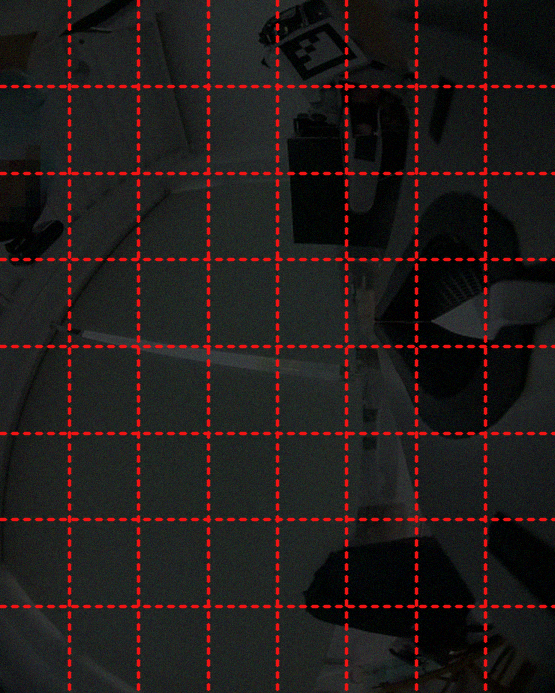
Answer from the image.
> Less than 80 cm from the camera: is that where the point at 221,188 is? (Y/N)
N
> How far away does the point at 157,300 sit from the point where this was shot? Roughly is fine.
approximately 94 cm
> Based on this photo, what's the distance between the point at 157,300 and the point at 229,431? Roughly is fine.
approximately 75 cm
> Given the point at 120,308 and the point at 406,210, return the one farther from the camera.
the point at 120,308
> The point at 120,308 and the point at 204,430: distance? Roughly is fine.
approximately 85 cm
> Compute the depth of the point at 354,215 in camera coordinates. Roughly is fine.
approximately 54 cm
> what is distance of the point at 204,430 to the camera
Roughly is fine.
approximately 67 cm
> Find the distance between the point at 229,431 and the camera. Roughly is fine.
approximately 67 cm
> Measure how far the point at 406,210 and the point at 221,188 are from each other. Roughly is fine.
approximately 220 cm
